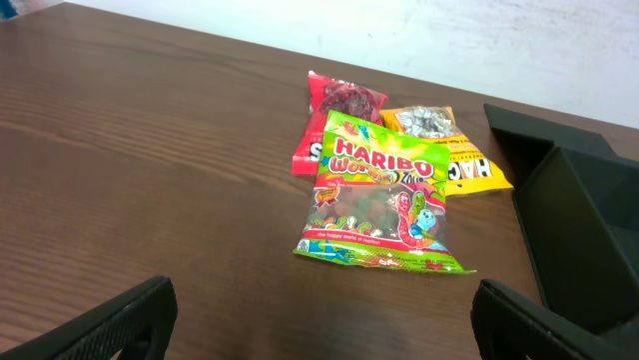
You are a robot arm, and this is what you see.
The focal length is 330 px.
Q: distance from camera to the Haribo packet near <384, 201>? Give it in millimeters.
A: 301 millimeters.
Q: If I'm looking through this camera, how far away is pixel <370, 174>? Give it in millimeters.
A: 323 millimeters.
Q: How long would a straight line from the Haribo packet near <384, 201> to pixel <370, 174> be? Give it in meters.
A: 0.035 meters.
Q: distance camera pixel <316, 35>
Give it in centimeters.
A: 58.3 centimeters.
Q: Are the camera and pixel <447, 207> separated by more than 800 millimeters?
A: No.
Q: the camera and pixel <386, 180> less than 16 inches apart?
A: Yes.
